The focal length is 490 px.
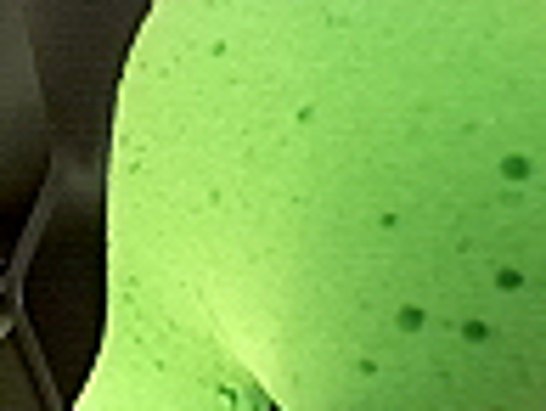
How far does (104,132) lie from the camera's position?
0.211 metres

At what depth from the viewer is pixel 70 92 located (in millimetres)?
209

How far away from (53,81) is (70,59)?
0.015 meters

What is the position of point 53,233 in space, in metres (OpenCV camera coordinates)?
(-0.102, 0.013, 0.220)

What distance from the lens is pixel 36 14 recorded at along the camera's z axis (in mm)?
203

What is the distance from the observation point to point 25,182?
281mm

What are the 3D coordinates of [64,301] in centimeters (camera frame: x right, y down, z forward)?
(-9.7, 4.5, 22.2)

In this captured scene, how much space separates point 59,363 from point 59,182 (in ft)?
0.276

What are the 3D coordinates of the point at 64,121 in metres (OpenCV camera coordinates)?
(-0.095, -0.039, 0.215)

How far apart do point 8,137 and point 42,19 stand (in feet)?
0.328

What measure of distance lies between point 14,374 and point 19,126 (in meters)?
0.137

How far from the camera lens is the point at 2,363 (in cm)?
21.3

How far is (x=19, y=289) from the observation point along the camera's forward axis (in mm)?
211

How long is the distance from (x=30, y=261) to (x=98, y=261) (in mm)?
30

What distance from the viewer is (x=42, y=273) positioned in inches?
8.53

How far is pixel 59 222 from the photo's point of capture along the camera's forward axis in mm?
221

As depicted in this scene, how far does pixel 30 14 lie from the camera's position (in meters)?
0.204
